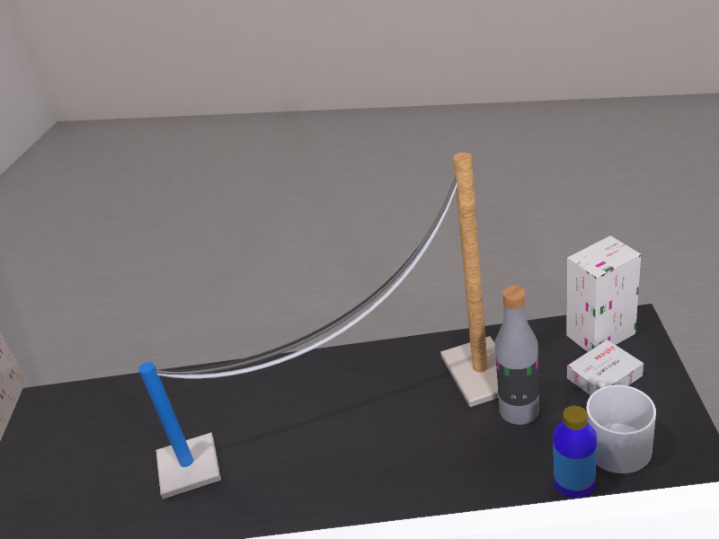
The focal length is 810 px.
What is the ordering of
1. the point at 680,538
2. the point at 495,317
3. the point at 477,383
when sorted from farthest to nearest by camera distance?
the point at 495,317, the point at 477,383, the point at 680,538

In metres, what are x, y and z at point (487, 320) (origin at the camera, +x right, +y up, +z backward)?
(0.388, -0.154, -2.437)

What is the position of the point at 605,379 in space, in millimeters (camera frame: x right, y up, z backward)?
(370, -166, -1213)

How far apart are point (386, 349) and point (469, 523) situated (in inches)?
30.68

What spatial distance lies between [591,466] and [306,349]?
42.4 centimetres

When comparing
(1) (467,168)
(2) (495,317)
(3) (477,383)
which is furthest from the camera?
(2) (495,317)

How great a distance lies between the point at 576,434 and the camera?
103.1 cm

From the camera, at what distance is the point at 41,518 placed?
1.200 meters

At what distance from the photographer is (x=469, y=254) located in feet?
3.759

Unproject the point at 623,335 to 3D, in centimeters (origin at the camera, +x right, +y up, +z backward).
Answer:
(42.8, -10.7, -130.5)

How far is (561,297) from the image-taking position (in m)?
2.468

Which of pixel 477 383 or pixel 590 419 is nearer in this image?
pixel 590 419

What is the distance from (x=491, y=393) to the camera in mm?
1245

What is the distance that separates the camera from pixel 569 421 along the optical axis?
3.358ft

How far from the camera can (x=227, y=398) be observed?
1345mm

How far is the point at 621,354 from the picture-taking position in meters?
1.249

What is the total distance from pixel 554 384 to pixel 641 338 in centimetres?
17.7

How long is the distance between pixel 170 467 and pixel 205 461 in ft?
0.178

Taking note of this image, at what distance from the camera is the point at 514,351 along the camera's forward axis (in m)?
1.122

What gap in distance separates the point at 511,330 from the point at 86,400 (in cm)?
75.2

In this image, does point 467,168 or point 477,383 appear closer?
point 467,168

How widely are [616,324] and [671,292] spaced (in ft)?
4.092
